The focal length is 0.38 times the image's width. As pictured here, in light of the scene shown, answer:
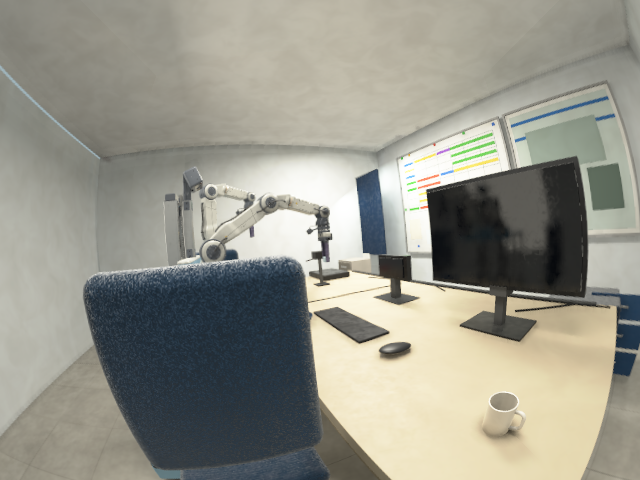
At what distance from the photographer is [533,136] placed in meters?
1.878

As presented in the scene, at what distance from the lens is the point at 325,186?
444.1 centimetres

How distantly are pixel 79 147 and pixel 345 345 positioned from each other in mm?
4284

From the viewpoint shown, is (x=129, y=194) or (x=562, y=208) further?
(x=129, y=194)

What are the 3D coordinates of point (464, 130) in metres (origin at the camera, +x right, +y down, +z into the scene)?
(2.072, -1.570, 2.806)

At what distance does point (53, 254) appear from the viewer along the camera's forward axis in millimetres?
1640

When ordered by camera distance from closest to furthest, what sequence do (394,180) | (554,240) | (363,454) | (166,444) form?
(166,444) < (363,454) < (554,240) < (394,180)

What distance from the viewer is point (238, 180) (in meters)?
3.823

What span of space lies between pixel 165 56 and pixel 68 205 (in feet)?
8.024

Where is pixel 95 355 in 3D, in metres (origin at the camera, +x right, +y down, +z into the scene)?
(-2.941, 1.513, 1.938)

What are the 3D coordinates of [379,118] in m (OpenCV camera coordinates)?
(0.909, -1.856, 3.313)

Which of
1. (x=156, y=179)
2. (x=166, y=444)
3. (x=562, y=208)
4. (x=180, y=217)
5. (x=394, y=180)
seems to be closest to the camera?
(x=166, y=444)

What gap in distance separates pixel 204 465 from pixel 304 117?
3627mm

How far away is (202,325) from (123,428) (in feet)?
6.072

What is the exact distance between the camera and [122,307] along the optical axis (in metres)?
0.320

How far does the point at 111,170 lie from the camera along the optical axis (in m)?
2.915

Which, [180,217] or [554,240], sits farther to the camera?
[180,217]

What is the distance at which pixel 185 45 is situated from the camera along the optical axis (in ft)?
4.448

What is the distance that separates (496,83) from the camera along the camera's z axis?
6.591 ft

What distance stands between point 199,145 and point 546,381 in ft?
15.189

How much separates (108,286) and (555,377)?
1.225m

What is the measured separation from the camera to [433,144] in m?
3.407

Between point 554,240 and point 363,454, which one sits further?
point 554,240
